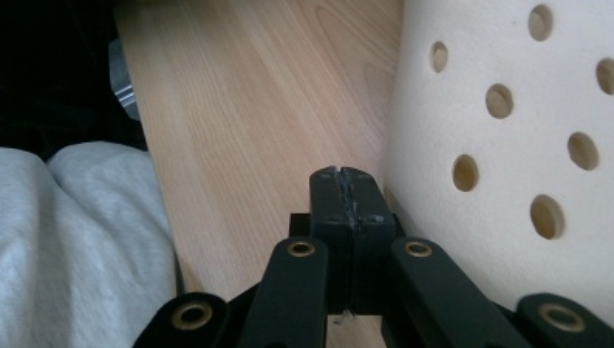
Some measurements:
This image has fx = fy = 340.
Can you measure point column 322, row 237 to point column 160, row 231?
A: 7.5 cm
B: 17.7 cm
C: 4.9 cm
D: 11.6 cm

D

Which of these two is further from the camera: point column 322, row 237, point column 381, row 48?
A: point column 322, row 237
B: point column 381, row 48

B

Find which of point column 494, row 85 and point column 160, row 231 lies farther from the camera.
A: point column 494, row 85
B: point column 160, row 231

B

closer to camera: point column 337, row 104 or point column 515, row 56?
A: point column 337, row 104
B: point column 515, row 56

B

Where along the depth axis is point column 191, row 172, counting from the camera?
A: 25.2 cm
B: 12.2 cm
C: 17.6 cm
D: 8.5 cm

C

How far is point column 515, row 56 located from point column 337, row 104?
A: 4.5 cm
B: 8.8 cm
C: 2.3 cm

B

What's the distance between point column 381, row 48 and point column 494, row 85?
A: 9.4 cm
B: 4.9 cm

A

